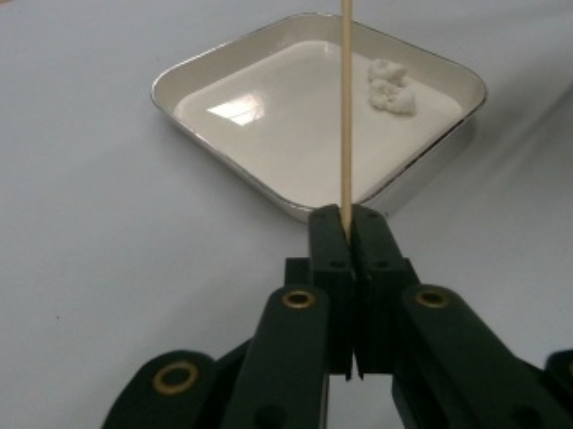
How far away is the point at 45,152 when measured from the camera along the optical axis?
21.7 centimetres

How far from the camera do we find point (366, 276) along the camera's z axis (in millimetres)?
76

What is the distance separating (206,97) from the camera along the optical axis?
24.3cm

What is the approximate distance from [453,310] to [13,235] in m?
0.192

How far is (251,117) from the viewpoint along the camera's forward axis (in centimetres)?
22.9

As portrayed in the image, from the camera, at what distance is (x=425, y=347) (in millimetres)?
59

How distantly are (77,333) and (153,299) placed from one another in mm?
29

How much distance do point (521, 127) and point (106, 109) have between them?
0.813 feet

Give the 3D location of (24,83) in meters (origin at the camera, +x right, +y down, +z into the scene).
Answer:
(-0.173, -0.087, 0.263)

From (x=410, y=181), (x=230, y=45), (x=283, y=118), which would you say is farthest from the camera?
(x=230, y=45)

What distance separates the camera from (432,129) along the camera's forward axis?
0.217m

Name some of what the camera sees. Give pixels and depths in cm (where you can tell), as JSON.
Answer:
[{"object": "white square tray", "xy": [192, 75], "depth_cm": 24.2}, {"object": "thin wooden skewer", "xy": [344, 106]}]

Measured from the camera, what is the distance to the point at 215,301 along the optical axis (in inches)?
6.12

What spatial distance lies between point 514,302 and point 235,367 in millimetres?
130

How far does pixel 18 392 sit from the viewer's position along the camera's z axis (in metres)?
0.136

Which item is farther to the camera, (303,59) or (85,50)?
(85,50)

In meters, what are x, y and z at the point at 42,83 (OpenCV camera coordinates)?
(-0.162, -0.087, 0.263)

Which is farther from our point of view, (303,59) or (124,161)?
(303,59)
